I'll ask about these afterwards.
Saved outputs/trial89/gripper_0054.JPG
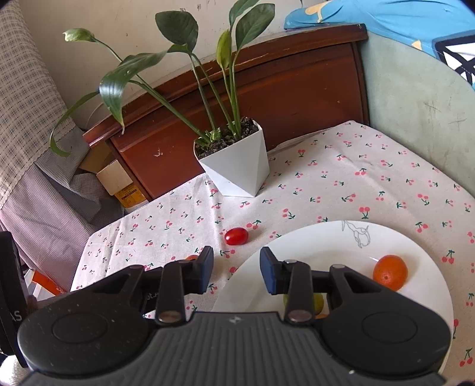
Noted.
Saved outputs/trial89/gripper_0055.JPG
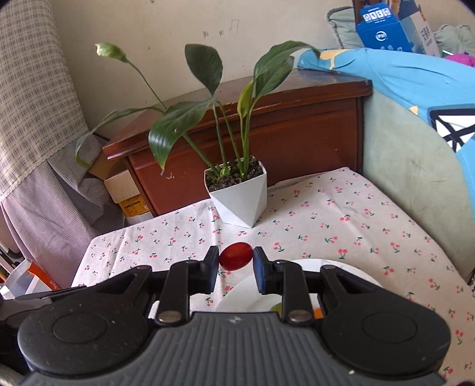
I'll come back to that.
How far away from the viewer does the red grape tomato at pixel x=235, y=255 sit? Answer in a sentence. The estimated depth of the red grape tomato at pixel x=235, y=255 from the camera is 13.7 cm.
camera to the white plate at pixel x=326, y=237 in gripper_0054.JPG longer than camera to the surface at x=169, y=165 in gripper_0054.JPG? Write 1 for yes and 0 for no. 0
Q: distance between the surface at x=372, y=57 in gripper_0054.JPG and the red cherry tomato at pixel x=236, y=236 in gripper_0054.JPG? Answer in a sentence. The surface at x=372, y=57 in gripper_0054.JPG and the red cherry tomato at pixel x=236, y=236 in gripper_0054.JPG are 36.2 cm apart.
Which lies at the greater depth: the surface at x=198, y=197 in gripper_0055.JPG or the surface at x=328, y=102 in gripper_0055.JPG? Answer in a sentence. Between the surface at x=198, y=197 in gripper_0055.JPG and the surface at x=328, y=102 in gripper_0055.JPG, the more distant from the lens is the surface at x=198, y=197 in gripper_0055.JPG.
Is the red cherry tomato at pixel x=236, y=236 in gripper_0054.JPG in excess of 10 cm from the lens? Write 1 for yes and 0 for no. 1
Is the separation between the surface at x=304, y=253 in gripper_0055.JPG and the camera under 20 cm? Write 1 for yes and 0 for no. 0
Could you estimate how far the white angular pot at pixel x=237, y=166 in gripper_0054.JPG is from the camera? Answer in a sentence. The white angular pot at pixel x=237, y=166 in gripper_0054.JPG sits 27.1 cm from the camera.
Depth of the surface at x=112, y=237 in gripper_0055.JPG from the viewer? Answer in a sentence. Along the camera's viewing axis, the surface at x=112, y=237 in gripper_0055.JPG is 41.3 cm out.
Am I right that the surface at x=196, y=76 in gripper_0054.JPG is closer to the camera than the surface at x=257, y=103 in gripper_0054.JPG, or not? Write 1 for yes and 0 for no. 1
